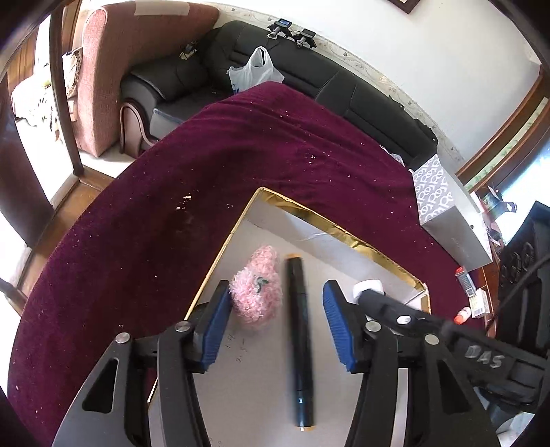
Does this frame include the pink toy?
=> yep
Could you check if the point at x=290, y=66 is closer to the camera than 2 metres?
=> yep
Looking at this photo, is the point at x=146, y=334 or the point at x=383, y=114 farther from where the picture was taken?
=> point at x=383, y=114
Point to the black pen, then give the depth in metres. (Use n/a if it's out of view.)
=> x=300, y=340, 0.144 metres
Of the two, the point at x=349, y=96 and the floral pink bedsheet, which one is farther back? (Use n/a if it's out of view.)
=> n/a
